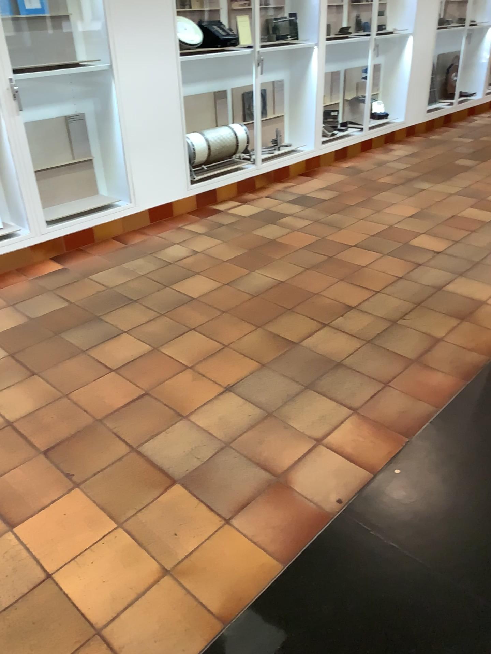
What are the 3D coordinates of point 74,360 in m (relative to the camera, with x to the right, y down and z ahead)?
(-0.83, 0.20, 2.64)

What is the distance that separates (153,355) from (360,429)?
1066 mm

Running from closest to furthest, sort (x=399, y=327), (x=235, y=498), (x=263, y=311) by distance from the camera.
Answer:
1. (x=235, y=498)
2. (x=399, y=327)
3. (x=263, y=311)

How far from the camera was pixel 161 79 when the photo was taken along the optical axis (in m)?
4.04

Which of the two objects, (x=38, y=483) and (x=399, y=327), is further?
(x=399, y=327)

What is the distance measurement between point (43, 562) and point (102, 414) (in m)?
0.71

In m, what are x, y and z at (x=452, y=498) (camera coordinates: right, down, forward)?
(0.70, 0.60, 1.84)

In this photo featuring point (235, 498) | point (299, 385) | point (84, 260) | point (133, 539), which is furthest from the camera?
point (84, 260)

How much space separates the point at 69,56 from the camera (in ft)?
12.4

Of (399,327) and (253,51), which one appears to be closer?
(399,327)

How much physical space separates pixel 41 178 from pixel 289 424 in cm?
283

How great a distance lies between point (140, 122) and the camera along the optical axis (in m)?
3.99

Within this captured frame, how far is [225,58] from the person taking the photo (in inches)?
181

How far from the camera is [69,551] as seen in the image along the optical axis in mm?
1682

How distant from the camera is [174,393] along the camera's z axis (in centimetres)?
239

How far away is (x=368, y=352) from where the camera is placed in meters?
2.63

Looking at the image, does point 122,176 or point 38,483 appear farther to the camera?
point 122,176

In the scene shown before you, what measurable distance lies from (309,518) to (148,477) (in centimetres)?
59

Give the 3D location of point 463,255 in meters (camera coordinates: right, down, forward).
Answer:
(1.46, -0.43, 3.62)

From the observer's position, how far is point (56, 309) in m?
3.11

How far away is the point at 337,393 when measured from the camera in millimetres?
2365

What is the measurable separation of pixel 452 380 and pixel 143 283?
1.89 meters

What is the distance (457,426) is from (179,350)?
1.32m
